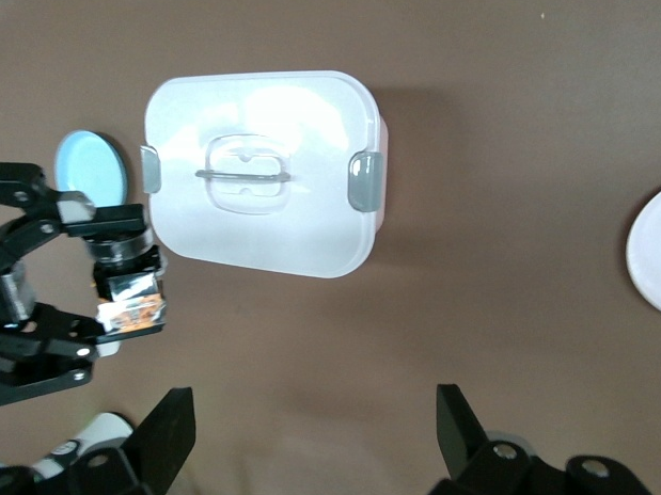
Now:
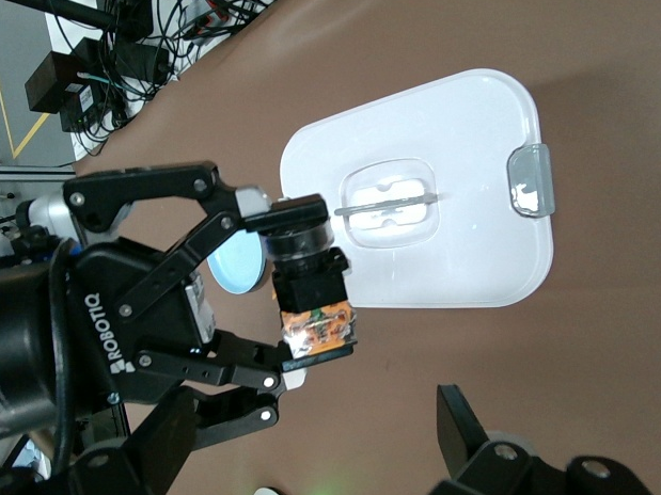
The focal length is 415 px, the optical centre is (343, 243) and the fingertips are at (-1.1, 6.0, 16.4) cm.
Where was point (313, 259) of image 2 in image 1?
[130, 262]
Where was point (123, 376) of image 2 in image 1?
out of view
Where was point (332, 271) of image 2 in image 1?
[148, 269]
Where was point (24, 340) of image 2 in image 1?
out of view
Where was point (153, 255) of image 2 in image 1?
out of view
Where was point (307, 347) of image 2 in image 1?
[119, 326]
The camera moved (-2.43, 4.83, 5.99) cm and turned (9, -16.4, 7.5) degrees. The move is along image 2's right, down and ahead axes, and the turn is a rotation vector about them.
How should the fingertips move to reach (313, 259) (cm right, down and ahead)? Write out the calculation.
Same point in image 1: (130, 262)
Lens distortion: small
Corrected for the turn = (130, 262) rotated by (-9, 16.4, -7.5) degrees = (269, 342)
Shift in y = 342 - 259 = 83 px
Pixels from centre = 342 - 243 = 99 px
Depth = (focal length × move down - pixels from centre × move ahead) / shift = (415 × 4.83 - 99 × 5.99) / 83 = (2004.45 - 593.01) / 83 = 1411.44 / 83 = 17.0 cm
Right of the camera = (x - centre x) × depth / focal length = (313 - 343) × 17.0 / 415 = -1.2 cm
Down from the camera = (y - centre y) × depth / focal length = (259 - 243) × 17.0 / 415 = 0.7 cm
From the fingertips = (right, down, depth) - fingertips = (-1.2, 0.7, 17.0) - (-1.1, 6.0, 16.4) = (-0.1, -5.3, 0.6) cm
Would the fingertips close on that exact spot? no
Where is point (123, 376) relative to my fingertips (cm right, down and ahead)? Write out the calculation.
Same point in image 1: out of view, so can't triangulate
Depth by eye ≈ 18.0 cm
Right of the camera = (x - centre x) × depth / focal length = (123 - 343) × 18.0 / 415 = -9.5 cm
Down from the camera = (y - centre y) × depth / focal length = (376 - 243) × 18.0 / 415 = 5.8 cm
From the fingertips = (right, down, depth) - fingertips = (-9.5, 5.8, 18.0) - (-1.1, 6.0, 16.4) = (-8.4, -0.2, 1.6) cm
Would the fingertips close on that exact spot? no
